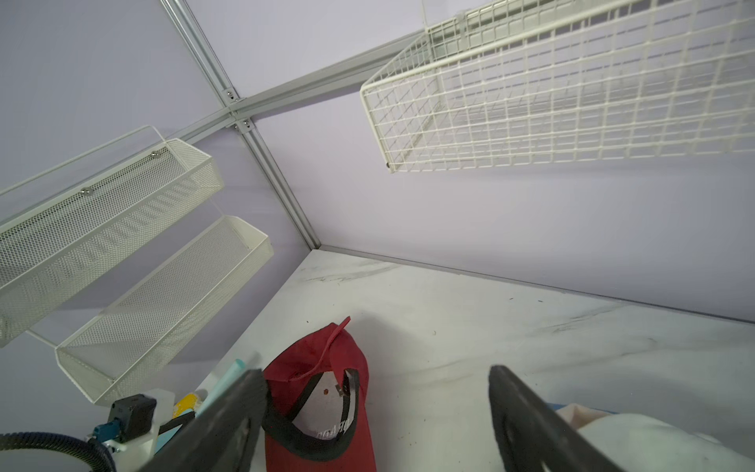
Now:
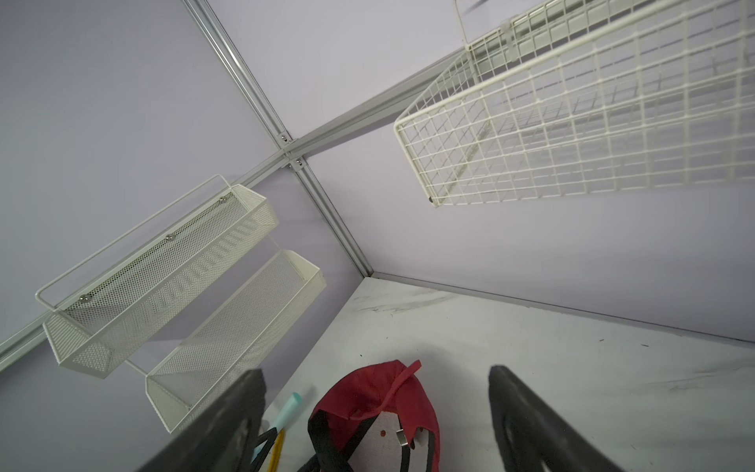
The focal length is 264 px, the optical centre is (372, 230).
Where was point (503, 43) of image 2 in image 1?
[457, 32]
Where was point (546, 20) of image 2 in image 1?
[493, 19]
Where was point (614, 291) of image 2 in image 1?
[523, 260]
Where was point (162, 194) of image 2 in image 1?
[74, 139]
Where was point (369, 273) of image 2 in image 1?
[317, 245]
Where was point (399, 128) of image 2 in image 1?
[365, 93]
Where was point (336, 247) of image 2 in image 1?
[284, 217]
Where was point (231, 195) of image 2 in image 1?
[166, 150]
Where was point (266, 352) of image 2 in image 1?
[205, 322]
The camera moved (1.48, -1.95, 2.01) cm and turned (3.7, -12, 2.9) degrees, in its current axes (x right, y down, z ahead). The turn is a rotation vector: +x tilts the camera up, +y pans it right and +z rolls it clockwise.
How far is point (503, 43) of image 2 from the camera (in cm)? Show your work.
In image 1: (457, 32)
Lens distortion: small, but non-square pixels can throw off triangulation
Depth: about 25.9 cm
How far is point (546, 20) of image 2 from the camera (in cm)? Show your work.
In image 1: (493, 19)
Lens distortion: small, but non-square pixels can throw off triangulation
Depth: about 23.0 cm
